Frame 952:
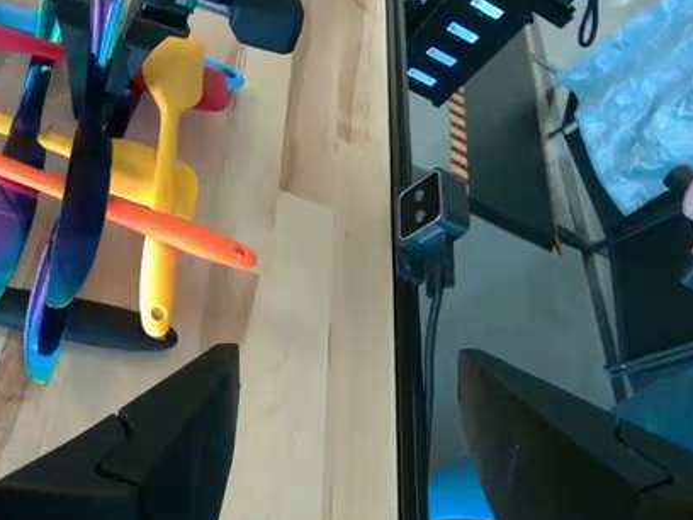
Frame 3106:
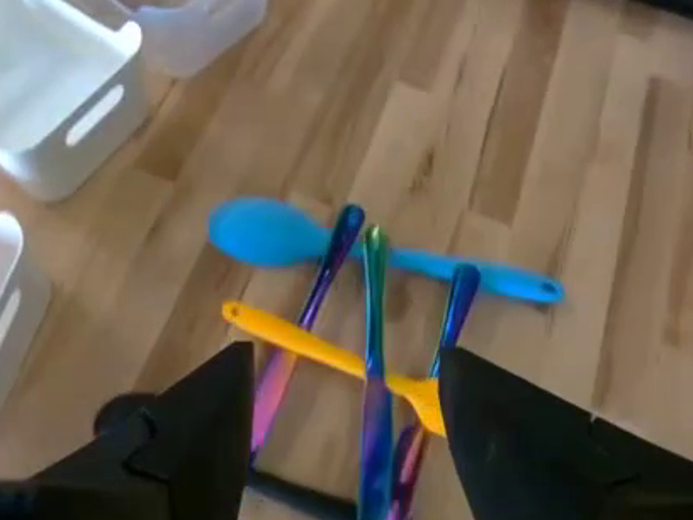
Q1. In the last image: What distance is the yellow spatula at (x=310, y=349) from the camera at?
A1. Measured from the camera, the yellow spatula at (x=310, y=349) is 37.2 centimeters away.

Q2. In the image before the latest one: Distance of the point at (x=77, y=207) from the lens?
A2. The camera sees the point at (x=77, y=207) at a depth of 24.8 centimeters.

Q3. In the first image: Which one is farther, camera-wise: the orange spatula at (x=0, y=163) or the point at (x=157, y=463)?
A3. Given the orange spatula at (x=0, y=163) and the point at (x=157, y=463), the farther one from the lens is the orange spatula at (x=0, y=163).

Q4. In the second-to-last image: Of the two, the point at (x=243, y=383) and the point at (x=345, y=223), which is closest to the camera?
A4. The point at (x=243, y=383) and the point at (x=345, y=223) differ in depth, and the closer of them is the point at (x=243, y=383).

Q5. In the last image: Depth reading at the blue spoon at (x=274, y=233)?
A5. The picture puts the blue spoon at (x=274, y=233) at a depth of 42.2 centimeters.

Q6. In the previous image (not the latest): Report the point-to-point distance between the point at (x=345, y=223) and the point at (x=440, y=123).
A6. The Euclidean distance from the point at (x=345, y=223) to the point at (x=440, y=123) measures 176.3 centimeters.

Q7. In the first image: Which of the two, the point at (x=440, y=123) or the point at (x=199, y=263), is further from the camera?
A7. Of the pair the point at (x=440, y=123) and the point at (x=199, y=263), the one farther out is the point at (x=440, y=123).

